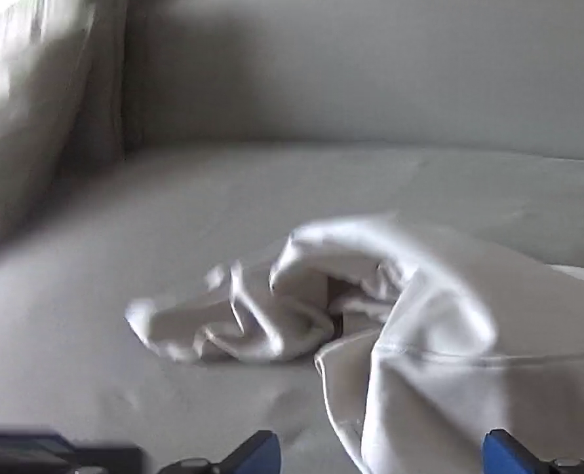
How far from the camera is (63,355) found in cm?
32.7

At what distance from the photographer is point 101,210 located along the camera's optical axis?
569mm

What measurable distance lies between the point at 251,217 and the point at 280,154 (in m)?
0.13

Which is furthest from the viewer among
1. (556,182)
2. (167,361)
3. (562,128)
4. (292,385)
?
(562,128)

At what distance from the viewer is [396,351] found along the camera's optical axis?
0.16 meters

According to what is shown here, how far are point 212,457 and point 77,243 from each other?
0.36 meters

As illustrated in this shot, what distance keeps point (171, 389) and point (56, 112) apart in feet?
1.94

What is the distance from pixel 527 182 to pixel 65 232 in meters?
0.51

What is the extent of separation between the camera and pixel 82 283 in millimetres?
420

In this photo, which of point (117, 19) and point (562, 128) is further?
point (117, 19)

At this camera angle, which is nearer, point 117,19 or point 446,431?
point 446,431

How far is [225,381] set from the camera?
0.27 m

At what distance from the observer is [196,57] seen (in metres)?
0.71

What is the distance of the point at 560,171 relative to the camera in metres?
0.37

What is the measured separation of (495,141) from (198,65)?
456mm

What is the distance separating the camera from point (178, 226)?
1.509ft

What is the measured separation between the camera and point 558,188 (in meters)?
0.35

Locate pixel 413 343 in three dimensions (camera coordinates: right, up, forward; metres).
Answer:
(0.042, -0.037, 0.163)

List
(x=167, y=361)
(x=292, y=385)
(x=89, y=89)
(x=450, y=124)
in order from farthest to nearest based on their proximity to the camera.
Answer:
1. (x=89, y=89)
2. (x=450, y=124)
3. (x=167, y=361)
4. (x=292, y=385)

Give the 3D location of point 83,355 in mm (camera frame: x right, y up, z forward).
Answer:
(-153, -77, 322)

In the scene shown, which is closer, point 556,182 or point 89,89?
point 556,182

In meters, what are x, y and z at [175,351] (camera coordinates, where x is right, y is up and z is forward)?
(-0.076, -0.071, 0.301)

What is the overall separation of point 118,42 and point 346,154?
1.831 feet
